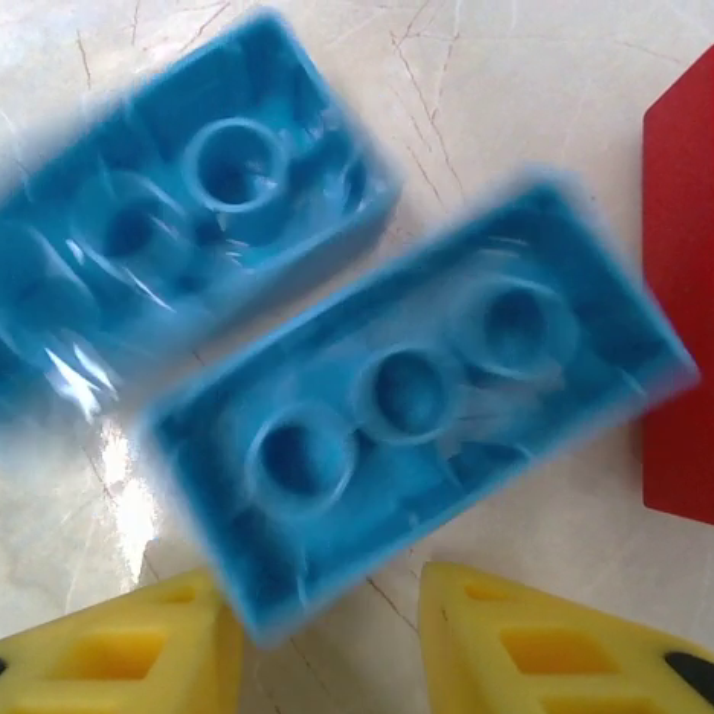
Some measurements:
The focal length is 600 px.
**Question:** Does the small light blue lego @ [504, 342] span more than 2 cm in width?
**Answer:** yes

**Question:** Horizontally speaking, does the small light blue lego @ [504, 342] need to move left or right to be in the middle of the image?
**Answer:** left

